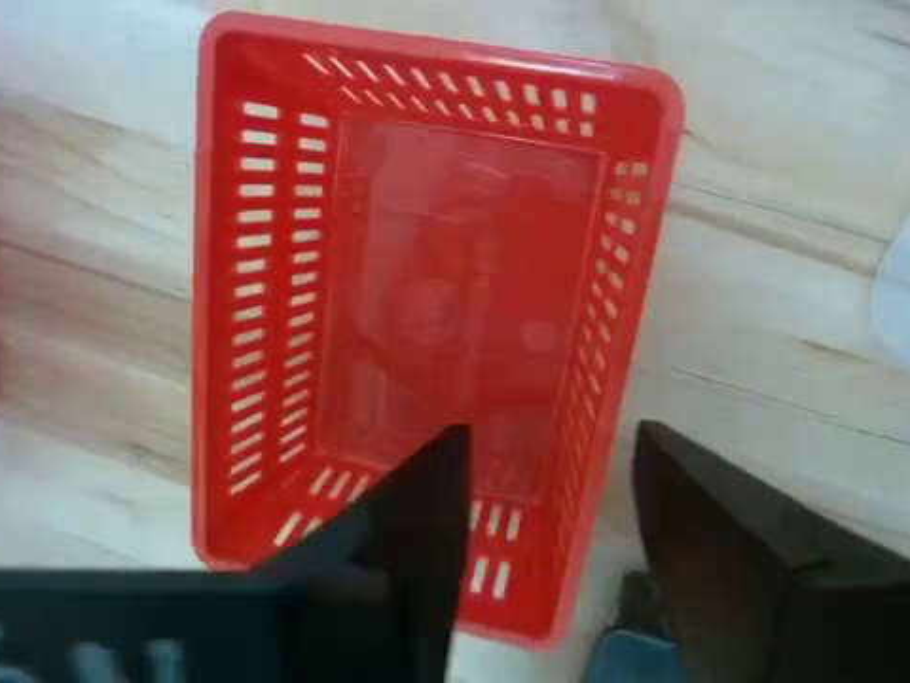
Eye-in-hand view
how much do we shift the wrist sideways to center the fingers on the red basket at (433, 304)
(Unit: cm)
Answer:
Estimate: 3.0 centimeters left.
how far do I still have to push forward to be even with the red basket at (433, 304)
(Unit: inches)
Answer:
4.3 inches ahead.
